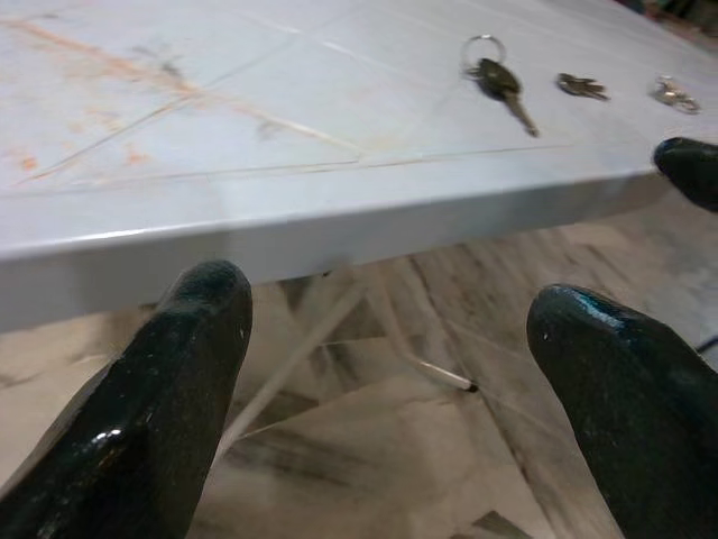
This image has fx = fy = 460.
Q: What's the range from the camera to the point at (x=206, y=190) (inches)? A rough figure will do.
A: Approximately 8 inches.
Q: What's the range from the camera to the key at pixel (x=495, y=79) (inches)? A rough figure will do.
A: Approximately 13 inches.
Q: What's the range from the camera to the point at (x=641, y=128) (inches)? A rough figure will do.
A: Approximately 15 inches.
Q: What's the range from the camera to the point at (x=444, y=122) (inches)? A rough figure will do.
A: Approximately 12 inches.
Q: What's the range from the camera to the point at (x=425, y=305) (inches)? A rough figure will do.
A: Approximately 44 inches.
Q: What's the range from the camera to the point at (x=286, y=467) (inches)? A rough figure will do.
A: Approximately 33 inches.
